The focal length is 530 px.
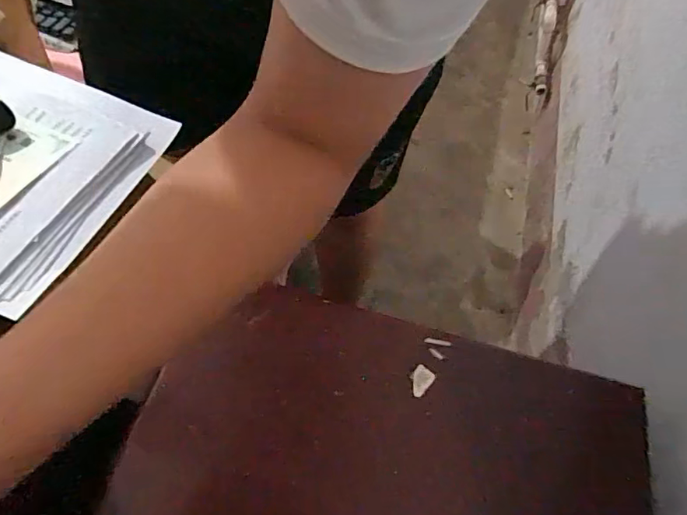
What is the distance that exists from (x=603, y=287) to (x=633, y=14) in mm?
568

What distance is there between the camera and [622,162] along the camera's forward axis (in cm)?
88.3

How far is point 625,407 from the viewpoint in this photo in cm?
54.1

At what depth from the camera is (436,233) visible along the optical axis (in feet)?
5.301

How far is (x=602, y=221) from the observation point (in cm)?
90.1

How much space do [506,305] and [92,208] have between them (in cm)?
103.3

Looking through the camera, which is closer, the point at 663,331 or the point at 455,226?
the point at 663,331

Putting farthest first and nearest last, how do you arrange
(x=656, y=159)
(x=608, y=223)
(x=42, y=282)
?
1. (x=608, y=223)
2. (x=656, y=159)
3. (x=42, y=282)

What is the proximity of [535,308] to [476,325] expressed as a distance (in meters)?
0.209

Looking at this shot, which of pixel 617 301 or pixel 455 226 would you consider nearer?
pixel 617 301

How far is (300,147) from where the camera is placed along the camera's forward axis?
0.281 m

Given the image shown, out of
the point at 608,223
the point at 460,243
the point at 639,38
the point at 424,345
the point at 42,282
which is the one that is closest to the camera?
the point at 42,282

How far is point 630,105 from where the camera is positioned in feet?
3.010

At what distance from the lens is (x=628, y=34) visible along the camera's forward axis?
3.343 ft

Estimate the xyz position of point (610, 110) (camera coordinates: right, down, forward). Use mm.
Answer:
(506, -280, 1003)

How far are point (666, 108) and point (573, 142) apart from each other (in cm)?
38.0

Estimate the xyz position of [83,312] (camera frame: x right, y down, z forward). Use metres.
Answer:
(-0.118, 0.025, 0.238)

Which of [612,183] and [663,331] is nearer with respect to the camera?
[663,331]

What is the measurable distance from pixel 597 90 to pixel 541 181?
32.9 cm

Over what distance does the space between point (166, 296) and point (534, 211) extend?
128.9cm

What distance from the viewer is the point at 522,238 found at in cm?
137.2

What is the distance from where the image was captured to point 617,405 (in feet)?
1.766

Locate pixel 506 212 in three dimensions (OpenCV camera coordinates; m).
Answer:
(0.452, -0.126, 1.466)
